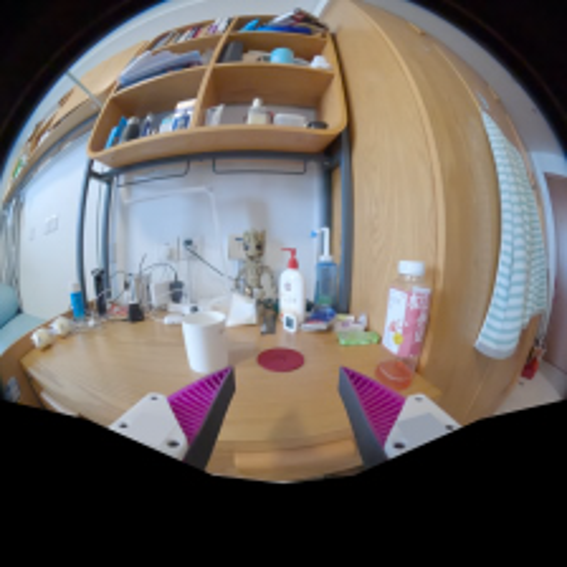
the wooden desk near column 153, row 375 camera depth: 11.8 inches.
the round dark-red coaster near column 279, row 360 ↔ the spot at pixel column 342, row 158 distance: 21.7 inches.
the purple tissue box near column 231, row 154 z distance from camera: No purple tissue box visible.
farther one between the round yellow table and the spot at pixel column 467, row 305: Round yellow table not visible.
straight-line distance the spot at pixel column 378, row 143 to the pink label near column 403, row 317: 15.9 inches.
